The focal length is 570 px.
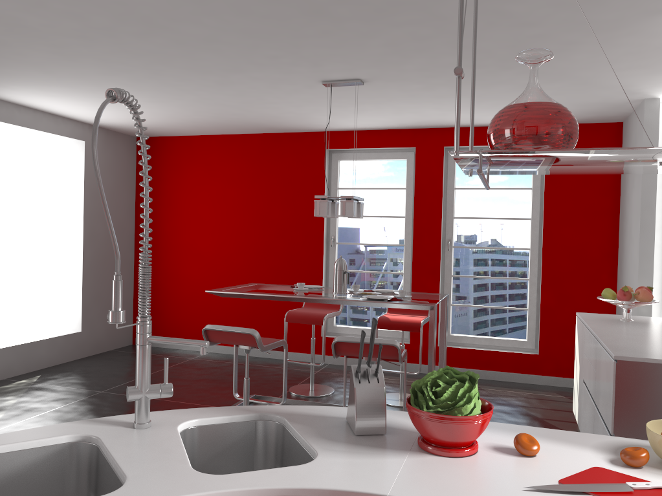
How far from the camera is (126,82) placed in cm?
453

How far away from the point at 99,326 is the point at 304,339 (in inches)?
93.7

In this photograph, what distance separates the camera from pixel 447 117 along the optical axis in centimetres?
550

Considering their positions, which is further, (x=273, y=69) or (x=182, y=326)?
(x=182, y=326)

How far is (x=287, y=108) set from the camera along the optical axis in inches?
208

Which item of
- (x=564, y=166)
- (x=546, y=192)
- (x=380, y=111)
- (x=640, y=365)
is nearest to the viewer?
(x=564, y=166)

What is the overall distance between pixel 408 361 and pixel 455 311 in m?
0.74

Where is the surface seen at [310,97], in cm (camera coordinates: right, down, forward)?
(-17, -128, 485)

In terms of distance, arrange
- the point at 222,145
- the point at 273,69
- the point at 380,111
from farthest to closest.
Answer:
1. the point at 222,145
2. the point at 380,111
3. the point at 273,69

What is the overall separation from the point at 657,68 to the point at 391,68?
5.75ft

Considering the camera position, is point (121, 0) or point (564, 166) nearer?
point (564, 166)

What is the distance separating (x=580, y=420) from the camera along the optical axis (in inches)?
159

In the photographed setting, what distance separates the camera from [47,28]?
3347 millimetres

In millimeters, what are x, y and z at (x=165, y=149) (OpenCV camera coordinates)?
(-2032, -1207, 7040)

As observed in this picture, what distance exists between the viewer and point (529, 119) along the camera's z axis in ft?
4.32

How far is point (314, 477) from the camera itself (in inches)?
51.6

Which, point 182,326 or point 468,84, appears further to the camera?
point 182,326

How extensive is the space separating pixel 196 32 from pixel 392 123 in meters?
2.88

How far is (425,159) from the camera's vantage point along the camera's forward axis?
6.07 metres

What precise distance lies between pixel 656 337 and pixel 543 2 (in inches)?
80.9

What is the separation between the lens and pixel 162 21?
10.4 feet

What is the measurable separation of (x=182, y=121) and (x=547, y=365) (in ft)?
14.8

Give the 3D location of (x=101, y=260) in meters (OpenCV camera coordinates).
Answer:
(-2.65, 0.14, 6.63)
